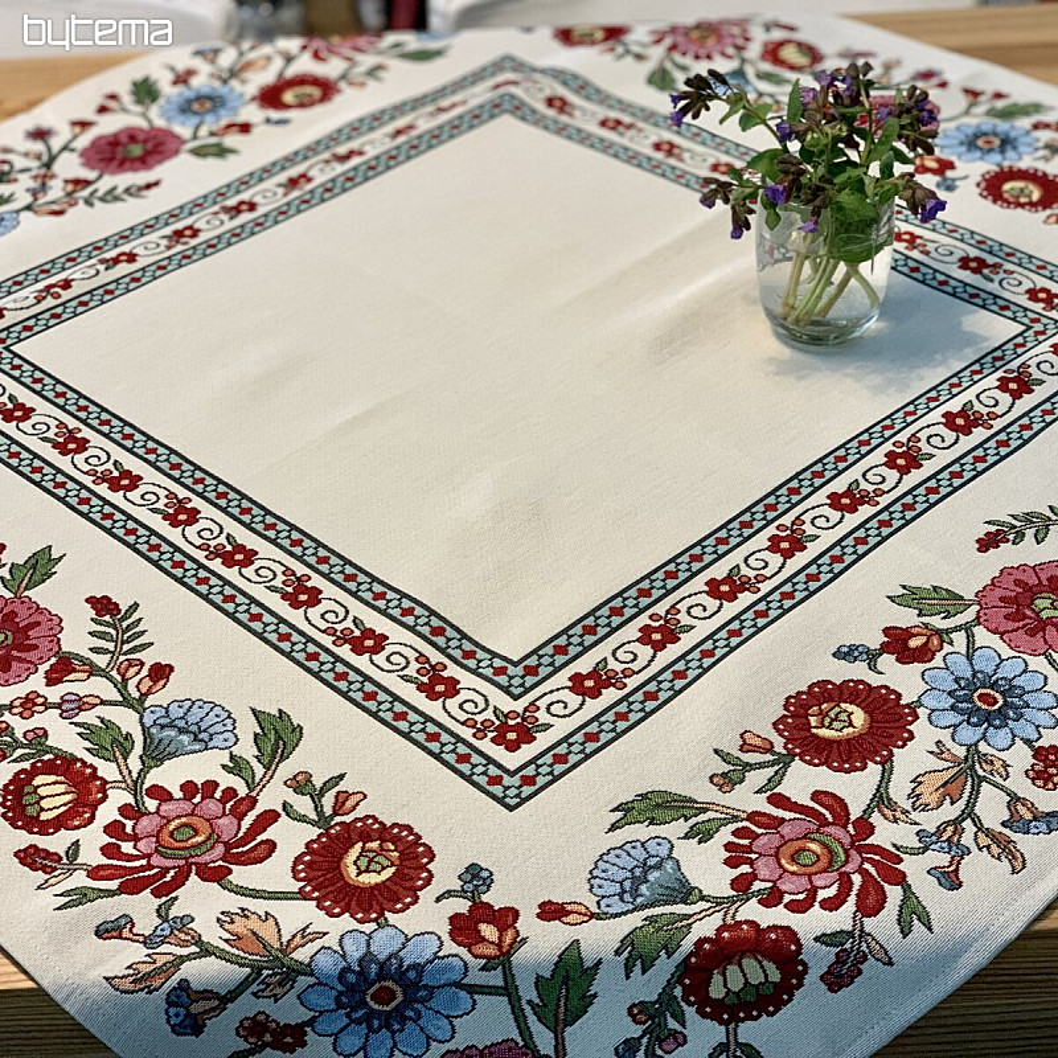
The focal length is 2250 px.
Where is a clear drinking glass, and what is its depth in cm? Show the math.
Pixel: (824, 273)
Endpoints: (769, 319), (892, 216)
Size in pixels = √((892 − 769)² + (319 − 216)²) = 160 px
Real size ≈ 9.3 cm
Distance from the camera = focal length × real size / size in pixels = 2250 × 9.3 / 160 = 130.8 cm
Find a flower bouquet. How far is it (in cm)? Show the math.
Pixel: (823, 192)
Endpoints: (817, 76), (833, 343)
Size in pixels = √((833 − 817)² + (343 − 76)²) = 267 px
Real size ≈ 15.0 cm
Distance from the camera = focal length × real size / size in pixels = 2250 × 15.0 / 267 = 126.4 cm
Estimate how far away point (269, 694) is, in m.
1.137
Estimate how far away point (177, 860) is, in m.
1.065
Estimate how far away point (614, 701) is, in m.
1.128
